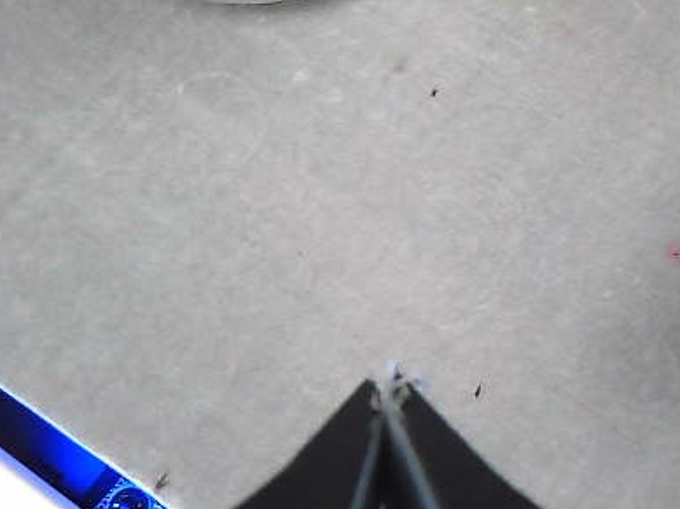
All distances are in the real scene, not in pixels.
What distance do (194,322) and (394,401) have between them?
30.1 cm

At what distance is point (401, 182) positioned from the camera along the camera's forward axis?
16.80 inches

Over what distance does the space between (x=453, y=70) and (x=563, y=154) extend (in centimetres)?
7.8

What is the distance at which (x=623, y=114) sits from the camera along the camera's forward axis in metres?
0.43

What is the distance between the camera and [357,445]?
0.342 ft

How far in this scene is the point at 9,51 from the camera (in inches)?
17.31

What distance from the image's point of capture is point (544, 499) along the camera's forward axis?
1.288 feet

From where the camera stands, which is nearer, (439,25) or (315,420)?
(315,420)

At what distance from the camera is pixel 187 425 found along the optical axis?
400mm

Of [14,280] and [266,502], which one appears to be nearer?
[266,502]

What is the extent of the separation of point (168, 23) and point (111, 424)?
217 mm

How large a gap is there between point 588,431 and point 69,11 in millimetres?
359

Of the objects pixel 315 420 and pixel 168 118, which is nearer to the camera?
pixel 315 420

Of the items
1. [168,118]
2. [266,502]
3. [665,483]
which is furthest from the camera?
[168,118]

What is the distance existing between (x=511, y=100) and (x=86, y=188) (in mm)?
235

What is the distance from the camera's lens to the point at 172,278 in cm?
41.6

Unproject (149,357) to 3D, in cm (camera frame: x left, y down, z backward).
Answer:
(9.6, 5.2, -40.7)

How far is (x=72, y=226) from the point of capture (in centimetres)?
42.1

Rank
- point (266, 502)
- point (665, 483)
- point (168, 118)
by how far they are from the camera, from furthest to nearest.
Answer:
point (168, 118)
point (665, 483)
point (266, 502)

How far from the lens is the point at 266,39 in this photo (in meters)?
0.44

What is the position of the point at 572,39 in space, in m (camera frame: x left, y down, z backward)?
(-0.133, -0.124, -0.444)

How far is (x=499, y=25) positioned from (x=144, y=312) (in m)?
0.25

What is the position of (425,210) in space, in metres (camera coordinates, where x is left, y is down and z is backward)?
(-0.046, -0.024, -0.424)
